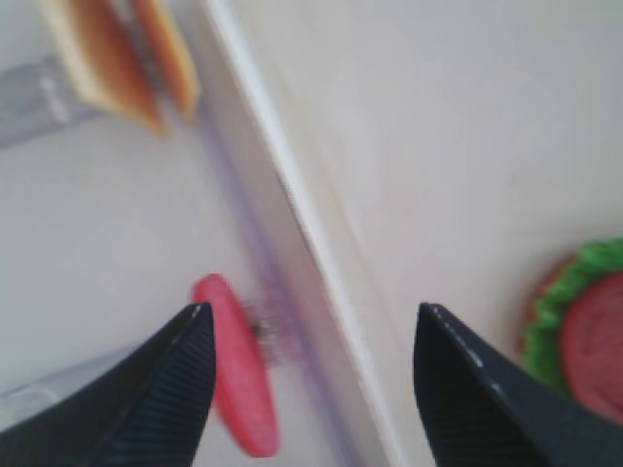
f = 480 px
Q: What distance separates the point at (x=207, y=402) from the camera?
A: About 11.2 centimeters.
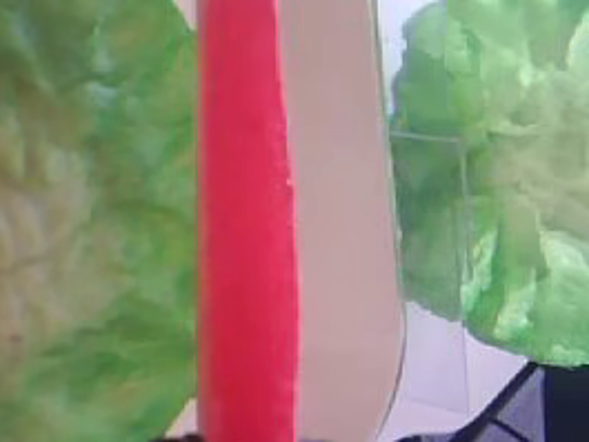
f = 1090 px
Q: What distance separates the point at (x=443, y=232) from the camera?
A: About 29.4 centimeters.
